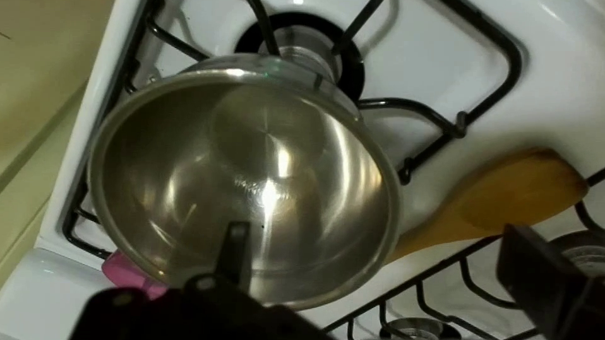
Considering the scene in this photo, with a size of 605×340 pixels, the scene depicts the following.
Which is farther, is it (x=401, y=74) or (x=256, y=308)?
(x=401, y=74)

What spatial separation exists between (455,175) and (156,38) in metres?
0.25

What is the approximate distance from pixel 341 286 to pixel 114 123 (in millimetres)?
164

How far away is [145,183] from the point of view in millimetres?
292

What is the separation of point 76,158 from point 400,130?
0.965 feet

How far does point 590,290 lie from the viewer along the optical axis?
11.7 cm

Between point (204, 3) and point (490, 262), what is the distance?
331mm

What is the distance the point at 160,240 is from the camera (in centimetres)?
29.9

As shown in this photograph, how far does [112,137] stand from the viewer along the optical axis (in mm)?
234

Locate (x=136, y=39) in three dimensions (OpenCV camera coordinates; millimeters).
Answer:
(-117, -92, 325)

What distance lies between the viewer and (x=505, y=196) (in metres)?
0.36

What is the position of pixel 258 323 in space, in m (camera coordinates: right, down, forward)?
(-0.009, 0.031, 0.091)

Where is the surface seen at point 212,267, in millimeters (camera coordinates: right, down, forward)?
(-61, 66, 307)

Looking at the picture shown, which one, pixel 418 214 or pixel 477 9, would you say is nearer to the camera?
pixel 477 9

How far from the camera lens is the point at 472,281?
44.7 centimetres

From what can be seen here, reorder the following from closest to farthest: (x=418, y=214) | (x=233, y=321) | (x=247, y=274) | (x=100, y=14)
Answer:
(x=233, y=321) → (x=247, y=274) → (x=418, y=214) → (x=100, y=14)

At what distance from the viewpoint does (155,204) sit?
30.0 cm

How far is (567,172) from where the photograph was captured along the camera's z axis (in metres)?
0.33

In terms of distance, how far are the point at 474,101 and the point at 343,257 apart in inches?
5.66

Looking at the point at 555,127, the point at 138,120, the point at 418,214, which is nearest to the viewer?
the point at 138,120

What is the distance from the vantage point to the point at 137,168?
0.924ft

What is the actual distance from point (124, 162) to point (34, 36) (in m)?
0.92
